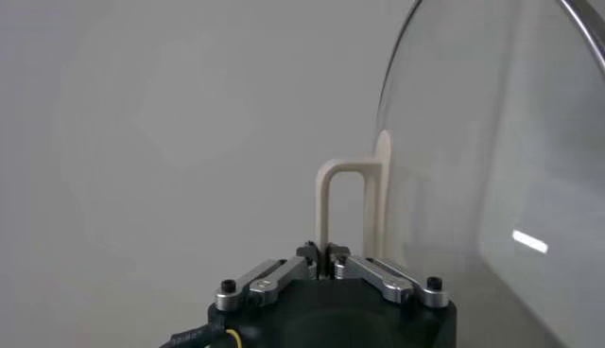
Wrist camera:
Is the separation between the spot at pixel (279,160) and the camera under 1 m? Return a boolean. true
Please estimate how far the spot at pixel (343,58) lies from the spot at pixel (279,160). 0.200 m
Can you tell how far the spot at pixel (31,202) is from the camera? 0.589 m
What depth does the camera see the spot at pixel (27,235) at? 0.607 m
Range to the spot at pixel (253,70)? 0.513 m
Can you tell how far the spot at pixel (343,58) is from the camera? 0.500 m
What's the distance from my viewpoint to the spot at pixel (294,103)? 0.522 m
